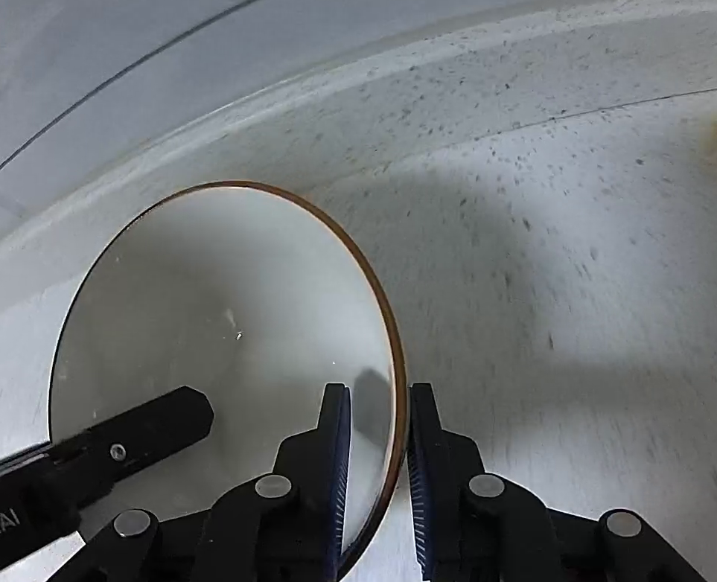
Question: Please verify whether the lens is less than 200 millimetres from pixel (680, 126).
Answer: Yes

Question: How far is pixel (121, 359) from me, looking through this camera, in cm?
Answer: 15 centimetres

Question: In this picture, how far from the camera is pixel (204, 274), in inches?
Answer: 6 inches

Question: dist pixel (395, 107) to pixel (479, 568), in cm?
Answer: 12 centimetres

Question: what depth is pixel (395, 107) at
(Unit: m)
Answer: 0.13 metres

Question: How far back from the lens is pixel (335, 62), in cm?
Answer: 12 centimetres

